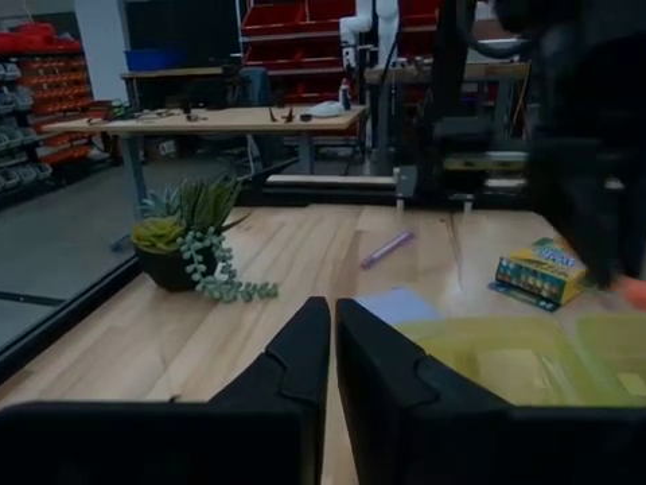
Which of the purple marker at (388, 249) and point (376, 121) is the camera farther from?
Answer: point (376, 121)
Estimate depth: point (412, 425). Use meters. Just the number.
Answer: 0.058
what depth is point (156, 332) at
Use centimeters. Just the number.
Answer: 42.3
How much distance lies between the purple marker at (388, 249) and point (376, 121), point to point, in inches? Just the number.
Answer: 96.7
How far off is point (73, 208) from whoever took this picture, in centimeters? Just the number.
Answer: 334.6
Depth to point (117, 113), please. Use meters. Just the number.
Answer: 2.608
